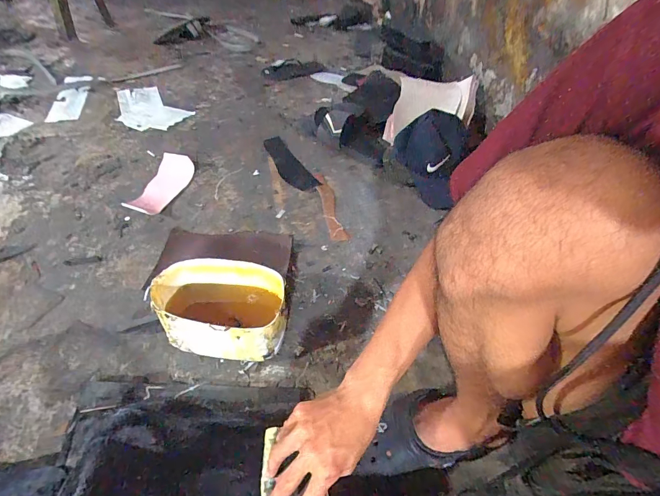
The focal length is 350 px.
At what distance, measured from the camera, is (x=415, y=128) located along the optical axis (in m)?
0.916

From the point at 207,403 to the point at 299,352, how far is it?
0.551 ft

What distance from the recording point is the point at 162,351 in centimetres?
59.9

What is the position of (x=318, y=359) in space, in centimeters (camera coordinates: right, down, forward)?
(-2.0, 19.5, 61.8)

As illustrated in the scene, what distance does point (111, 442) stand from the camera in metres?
0.448

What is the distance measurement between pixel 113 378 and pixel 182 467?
22.0cm

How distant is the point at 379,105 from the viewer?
1.102 metres

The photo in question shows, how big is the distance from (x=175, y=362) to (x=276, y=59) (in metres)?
1.302

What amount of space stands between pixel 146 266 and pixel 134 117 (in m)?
0.571

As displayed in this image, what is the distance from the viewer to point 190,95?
1.161m

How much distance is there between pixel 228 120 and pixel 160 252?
21.44 inches

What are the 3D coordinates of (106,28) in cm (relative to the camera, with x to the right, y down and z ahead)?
(-84.0, -82.5, 131.1)

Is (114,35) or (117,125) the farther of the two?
(114,35)

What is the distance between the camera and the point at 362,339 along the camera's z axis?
64.3cm

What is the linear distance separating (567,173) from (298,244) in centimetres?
62.7

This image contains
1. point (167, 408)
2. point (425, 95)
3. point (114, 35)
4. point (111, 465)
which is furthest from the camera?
point (114, 35)

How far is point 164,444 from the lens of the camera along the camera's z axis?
0.465m

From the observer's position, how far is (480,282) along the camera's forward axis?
219 mm

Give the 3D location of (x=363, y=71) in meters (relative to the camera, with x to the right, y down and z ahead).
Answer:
(0.134, -0.699, 1.387)

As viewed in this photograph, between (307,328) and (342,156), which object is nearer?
(307,328)

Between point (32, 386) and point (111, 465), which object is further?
point (32, 386)

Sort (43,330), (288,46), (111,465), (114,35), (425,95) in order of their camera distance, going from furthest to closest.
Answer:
(288,46)
(114,35)
(425,95)
(43,330)
(111,465)

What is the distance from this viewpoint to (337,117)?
103.1cm
